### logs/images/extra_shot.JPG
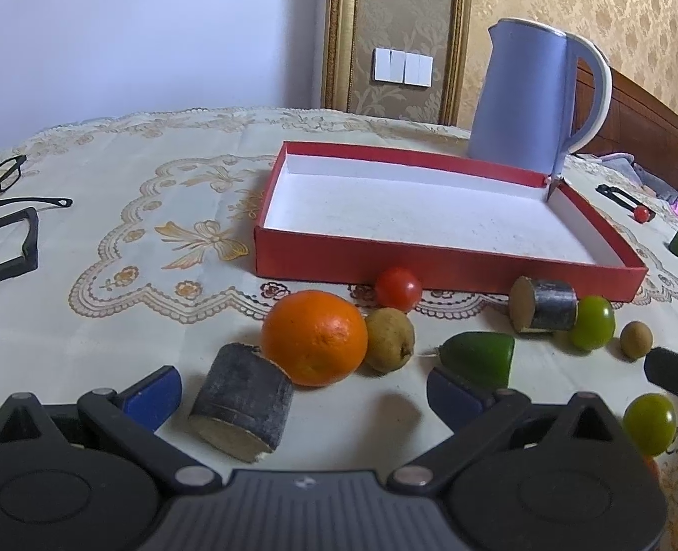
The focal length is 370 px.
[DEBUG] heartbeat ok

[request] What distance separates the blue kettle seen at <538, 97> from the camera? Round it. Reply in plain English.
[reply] I'd say 41 centimeters.
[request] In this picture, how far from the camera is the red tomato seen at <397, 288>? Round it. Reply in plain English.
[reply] Somewhere near 20 centimeters.
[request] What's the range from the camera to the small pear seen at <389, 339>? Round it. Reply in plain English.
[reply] Somewhere near 17 centimeters.
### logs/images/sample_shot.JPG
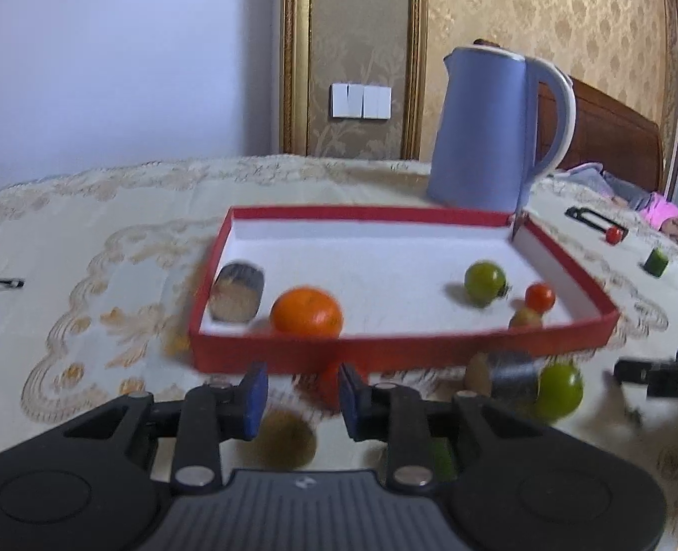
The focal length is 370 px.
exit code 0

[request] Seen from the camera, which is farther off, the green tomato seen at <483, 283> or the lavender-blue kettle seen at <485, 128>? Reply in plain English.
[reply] My answer is the lavender-blue kettle.
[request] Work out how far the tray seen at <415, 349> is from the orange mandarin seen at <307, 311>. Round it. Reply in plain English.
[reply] The distance is about 7 centimeters.
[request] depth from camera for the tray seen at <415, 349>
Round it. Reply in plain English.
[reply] 21 centimeters.
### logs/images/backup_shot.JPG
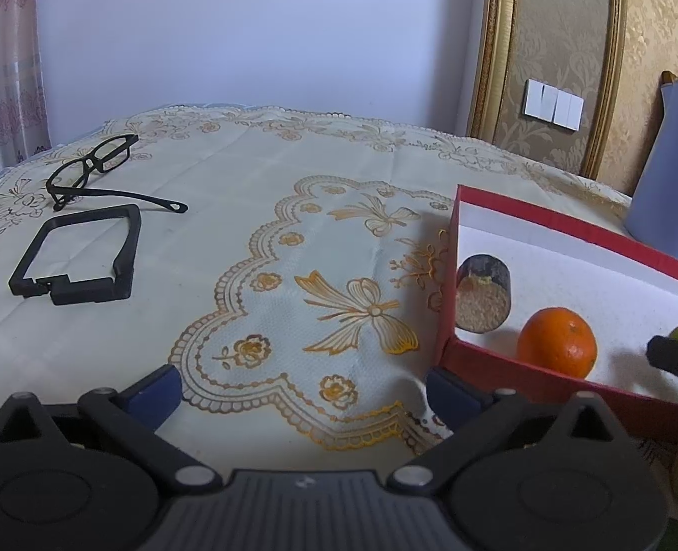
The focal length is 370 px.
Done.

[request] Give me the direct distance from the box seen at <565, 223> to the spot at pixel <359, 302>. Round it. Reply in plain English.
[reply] Roughly 21 centimeters.
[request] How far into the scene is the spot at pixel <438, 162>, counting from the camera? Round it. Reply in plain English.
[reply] I'd say 44 centimeters.
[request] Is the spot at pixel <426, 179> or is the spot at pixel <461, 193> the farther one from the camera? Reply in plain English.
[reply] The spot at pixel <426, 179> is more distant.
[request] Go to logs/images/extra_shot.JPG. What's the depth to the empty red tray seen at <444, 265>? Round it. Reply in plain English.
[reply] Its depth is about 22 centimeters.
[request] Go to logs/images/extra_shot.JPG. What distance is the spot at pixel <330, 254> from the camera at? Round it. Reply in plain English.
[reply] Approximately 21 centimeters.
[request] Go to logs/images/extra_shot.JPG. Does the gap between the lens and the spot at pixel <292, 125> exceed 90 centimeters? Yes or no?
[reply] No
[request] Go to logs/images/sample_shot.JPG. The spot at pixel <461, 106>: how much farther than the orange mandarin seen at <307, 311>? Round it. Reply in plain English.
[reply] Around 22 centimeters, I think.
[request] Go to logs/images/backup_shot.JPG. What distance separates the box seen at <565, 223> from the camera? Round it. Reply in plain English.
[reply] 28 centimeters or so.
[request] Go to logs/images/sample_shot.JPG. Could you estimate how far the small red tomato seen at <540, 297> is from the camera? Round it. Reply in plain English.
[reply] Maybe 27 centimeters.
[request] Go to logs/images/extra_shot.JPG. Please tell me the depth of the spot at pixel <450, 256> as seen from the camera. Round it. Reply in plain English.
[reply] 21 centimeters.
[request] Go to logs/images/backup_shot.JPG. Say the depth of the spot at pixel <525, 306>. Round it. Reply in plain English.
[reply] The spot at pixel <525, 306> sits about 22 centimeters away.
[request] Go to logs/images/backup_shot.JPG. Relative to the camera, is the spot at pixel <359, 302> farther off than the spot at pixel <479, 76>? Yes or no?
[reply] No
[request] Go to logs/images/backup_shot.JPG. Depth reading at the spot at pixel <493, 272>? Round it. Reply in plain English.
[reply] It's 19 centimeters away.
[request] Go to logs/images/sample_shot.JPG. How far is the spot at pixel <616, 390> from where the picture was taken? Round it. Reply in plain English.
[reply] Maybe 21 centimeters.
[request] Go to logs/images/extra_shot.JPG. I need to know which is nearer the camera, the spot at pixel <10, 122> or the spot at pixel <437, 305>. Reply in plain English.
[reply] The nearer one is the spot at pixel <437, 305>.
